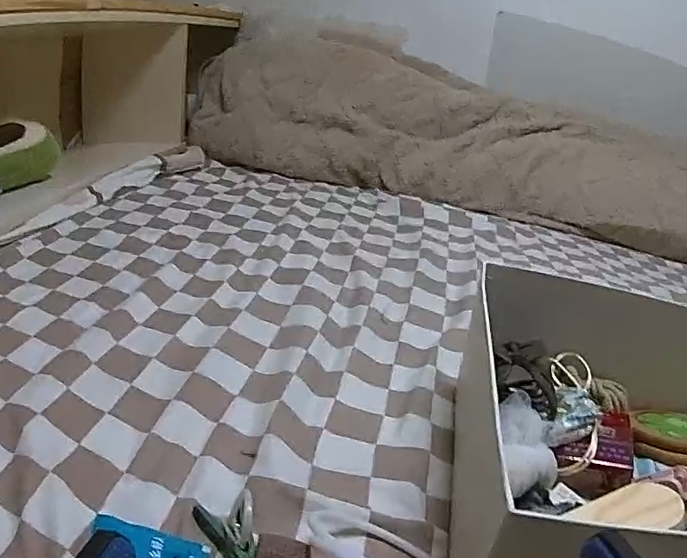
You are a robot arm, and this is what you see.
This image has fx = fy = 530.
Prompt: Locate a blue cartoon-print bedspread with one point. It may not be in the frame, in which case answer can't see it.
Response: can't see it

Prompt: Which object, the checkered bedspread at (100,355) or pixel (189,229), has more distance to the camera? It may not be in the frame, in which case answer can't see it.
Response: pixel (189,229)

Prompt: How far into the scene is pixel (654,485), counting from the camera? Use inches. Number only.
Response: 9

